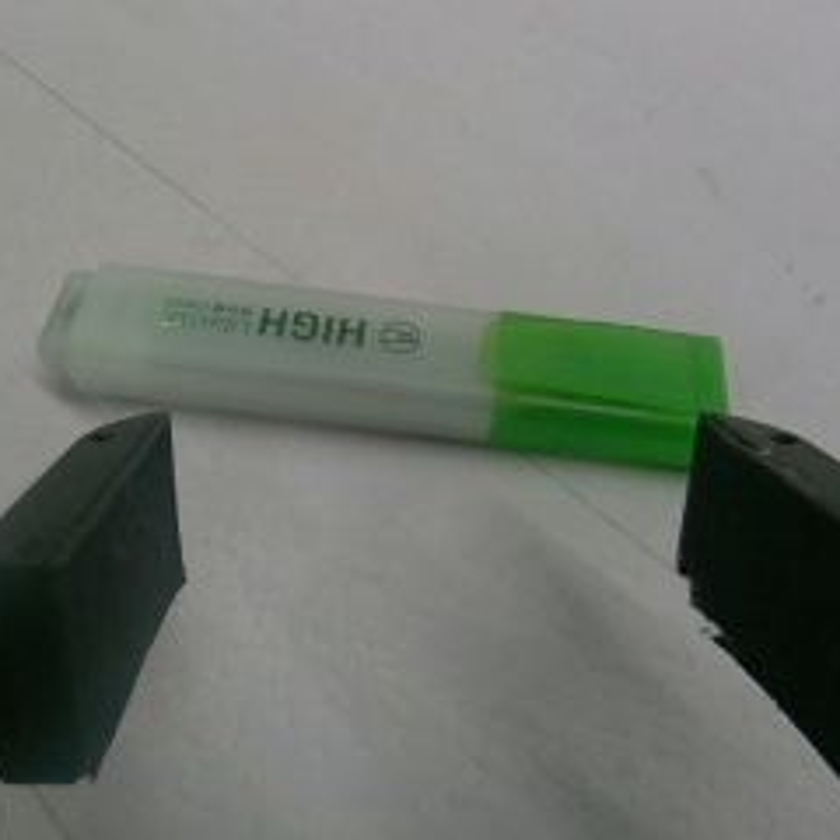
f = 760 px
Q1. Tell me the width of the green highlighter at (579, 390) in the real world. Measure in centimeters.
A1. 2.2 cm

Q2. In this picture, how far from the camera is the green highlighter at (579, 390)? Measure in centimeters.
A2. 13.1 cm

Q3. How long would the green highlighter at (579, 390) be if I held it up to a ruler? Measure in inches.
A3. 4.8 in

